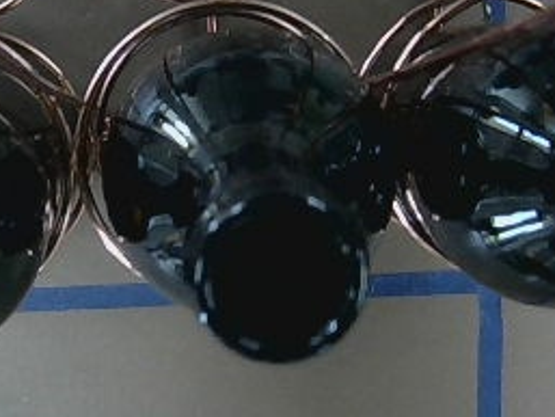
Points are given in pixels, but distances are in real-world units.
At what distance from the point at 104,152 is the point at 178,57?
1.26 inches

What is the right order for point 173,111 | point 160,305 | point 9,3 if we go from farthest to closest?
point 160,305
point 9,3
point 173,111

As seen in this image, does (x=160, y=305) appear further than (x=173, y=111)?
Yes

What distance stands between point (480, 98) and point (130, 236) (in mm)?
90

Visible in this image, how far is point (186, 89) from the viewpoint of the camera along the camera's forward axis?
235 mm

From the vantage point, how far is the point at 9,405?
40.6cm

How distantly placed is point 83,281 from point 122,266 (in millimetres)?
17

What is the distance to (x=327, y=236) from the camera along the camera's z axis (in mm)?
171

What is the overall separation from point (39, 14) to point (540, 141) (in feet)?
0.738

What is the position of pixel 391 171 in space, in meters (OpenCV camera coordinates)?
(0.029, -0.009, 0.260)

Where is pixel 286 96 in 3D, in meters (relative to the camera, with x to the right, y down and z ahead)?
(0.002, -0.026, 0.231)

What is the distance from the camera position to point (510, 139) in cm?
23.5

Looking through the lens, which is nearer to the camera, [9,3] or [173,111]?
[173,111]

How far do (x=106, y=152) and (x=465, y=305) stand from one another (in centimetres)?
20.9

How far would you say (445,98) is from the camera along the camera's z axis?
0.259 meters

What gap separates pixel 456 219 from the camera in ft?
0.828

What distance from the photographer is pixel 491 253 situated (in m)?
0.247

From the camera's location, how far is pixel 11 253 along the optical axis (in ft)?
0.774

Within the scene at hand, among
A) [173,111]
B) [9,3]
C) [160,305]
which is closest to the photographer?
[173,111]

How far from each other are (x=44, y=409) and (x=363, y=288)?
0.882ft

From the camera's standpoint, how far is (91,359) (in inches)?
16.01

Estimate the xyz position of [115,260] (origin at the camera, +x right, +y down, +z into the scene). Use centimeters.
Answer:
(-6.5, 2.1, 40.2)
